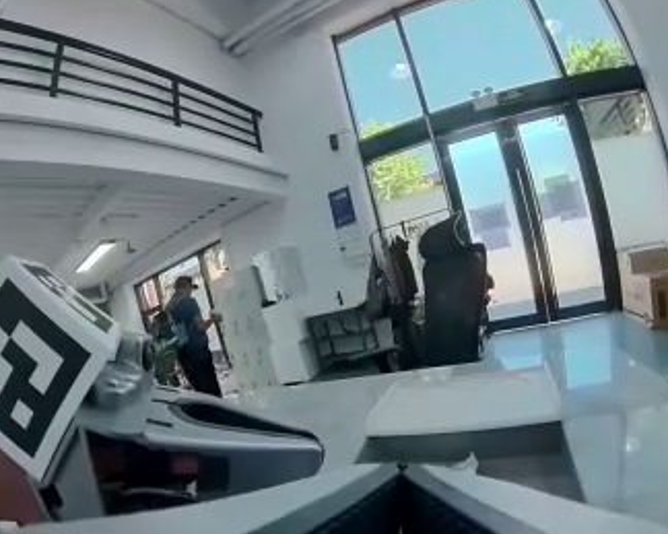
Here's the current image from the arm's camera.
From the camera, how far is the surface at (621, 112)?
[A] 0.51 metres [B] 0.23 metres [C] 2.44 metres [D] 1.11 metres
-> C
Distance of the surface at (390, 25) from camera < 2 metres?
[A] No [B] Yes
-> A
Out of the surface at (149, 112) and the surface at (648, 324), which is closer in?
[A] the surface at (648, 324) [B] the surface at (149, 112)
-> A
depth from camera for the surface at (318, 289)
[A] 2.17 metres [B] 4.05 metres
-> B
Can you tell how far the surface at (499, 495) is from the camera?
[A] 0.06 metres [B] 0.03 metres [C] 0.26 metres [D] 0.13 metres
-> A
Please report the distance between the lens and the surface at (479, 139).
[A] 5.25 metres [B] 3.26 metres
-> B
